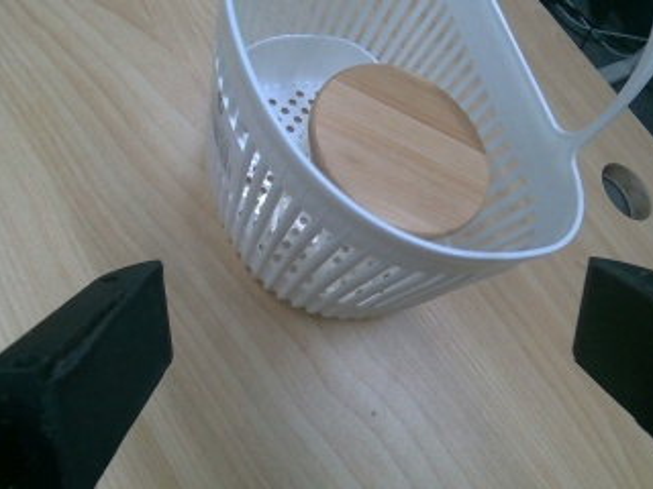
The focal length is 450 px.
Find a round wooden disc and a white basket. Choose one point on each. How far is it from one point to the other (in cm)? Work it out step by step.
Round wooden disc: pixel (394, 139), depth ~ 14.8 cm
White basket: pixel (337, 261), depth ~ 14.8 cm
Difference across the image ~ 4.5 cm
Depth difference = 14.8 - 14.8 = 0.0 cm
Total distance = sqrt(difference across the image**2 + depth difference**2) = sqrt(4.5**2 + 0.0**2) = 4.5 cm
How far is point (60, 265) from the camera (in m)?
0.18
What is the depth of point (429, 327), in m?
0.23
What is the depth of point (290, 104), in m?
0.25
